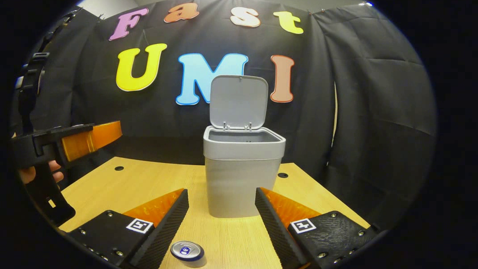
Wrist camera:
The lid near column 238, row 92 is roughly 189 mm across.
In camera coordinates, the lid near column 238, row 92 has a depth of 439 mm.
